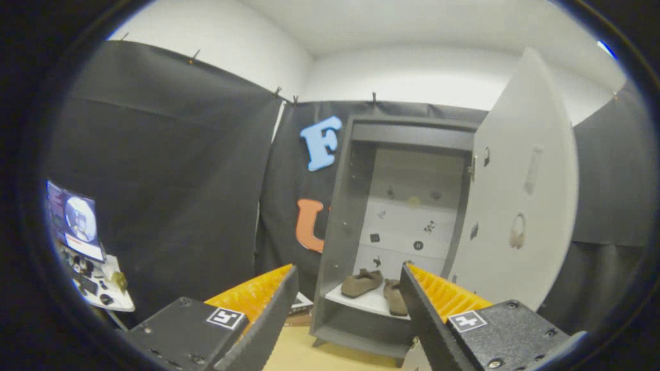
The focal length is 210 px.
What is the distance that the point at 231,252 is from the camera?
3.764 ft

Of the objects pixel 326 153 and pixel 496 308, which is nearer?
pixel 496 308

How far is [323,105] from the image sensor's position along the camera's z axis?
1343 millimetres

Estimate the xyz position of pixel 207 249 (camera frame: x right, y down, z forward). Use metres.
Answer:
(-0.724, 0.413, 1.019)

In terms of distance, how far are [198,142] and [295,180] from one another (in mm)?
653

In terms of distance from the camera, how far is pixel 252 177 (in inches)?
49.55

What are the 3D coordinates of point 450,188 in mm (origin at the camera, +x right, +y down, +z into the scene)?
(445, 8, 692)

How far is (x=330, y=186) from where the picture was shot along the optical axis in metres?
1.206

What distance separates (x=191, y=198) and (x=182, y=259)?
1.311ft

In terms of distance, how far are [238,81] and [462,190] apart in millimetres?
1345

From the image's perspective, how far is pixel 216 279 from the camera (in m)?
1.051

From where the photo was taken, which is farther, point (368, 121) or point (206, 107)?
point (206, 107)

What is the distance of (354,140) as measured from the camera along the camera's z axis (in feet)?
2.089

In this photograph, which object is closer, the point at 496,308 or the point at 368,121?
the point at 496,308

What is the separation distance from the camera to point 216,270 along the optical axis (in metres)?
1.062

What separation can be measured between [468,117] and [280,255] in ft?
4.981

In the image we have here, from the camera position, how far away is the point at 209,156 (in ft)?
3.286
